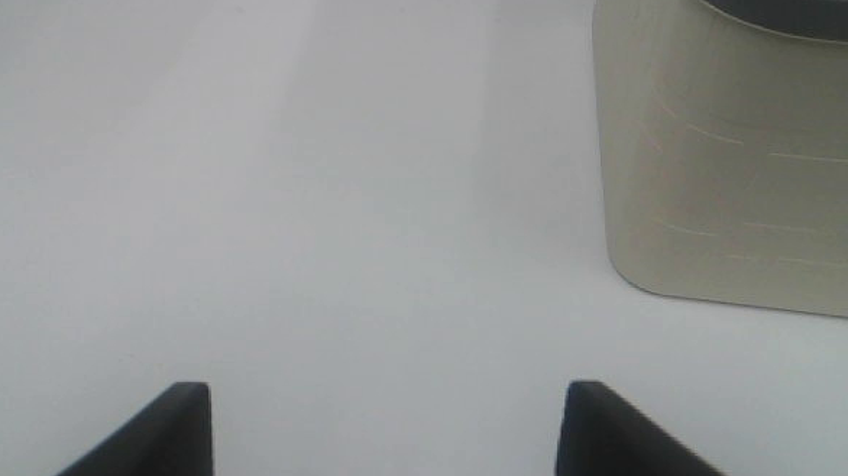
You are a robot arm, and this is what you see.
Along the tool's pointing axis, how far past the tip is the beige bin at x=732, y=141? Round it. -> About 9 in, forward only.
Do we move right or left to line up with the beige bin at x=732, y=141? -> It's right for the beige bin at x=732, y=141.
